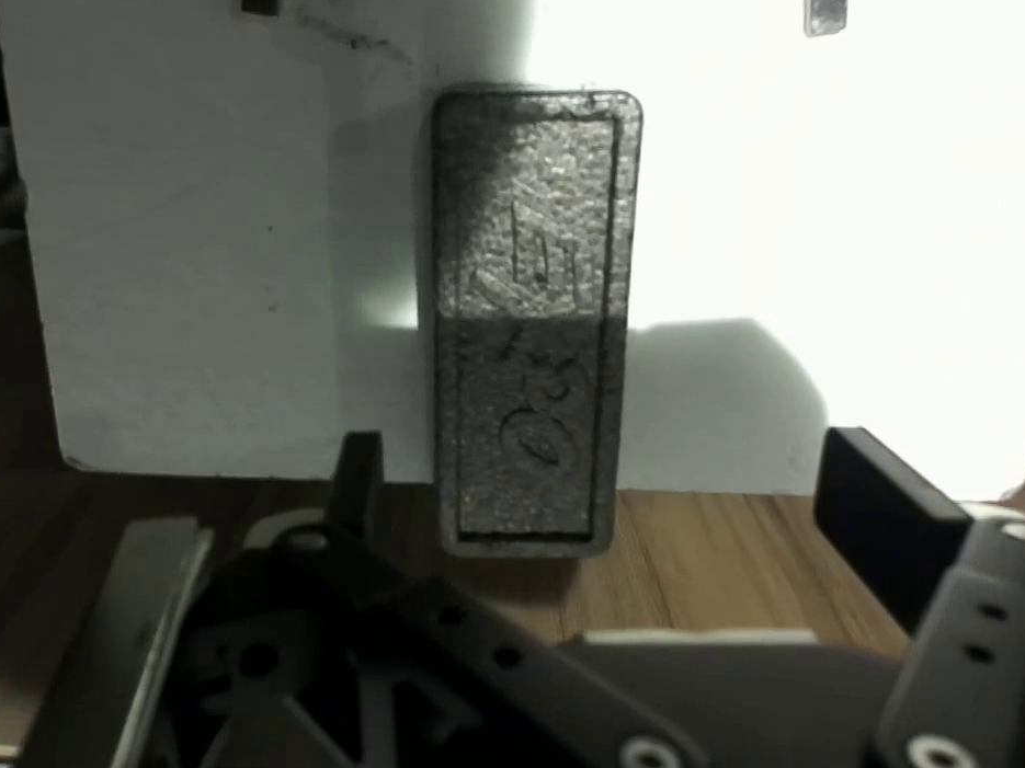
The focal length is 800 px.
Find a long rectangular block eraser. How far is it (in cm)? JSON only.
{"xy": [534, 320], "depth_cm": 20.7}
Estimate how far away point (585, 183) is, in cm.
19.5
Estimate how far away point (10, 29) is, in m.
0.216
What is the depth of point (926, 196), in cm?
21.5
